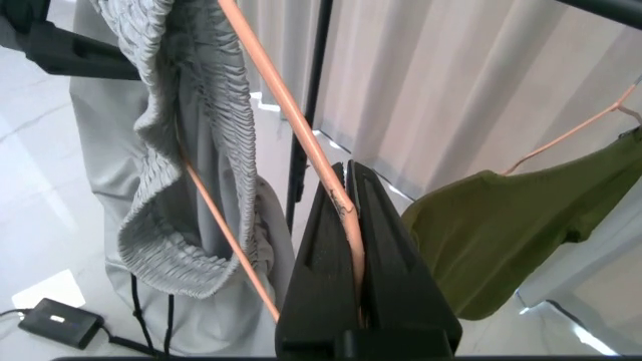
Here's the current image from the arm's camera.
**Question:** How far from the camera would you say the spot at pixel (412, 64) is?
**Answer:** Approximately 51.3in.

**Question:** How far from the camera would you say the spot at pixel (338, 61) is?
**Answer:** Approximately 61.9in.

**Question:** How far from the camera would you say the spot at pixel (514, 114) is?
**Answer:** Approximately 43.2in.

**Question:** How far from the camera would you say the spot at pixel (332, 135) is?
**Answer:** Approximately 73.4in.

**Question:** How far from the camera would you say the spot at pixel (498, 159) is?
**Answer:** Approximately 47.7in.

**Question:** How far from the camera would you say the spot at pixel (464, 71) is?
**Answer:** Approximately 45.6in.

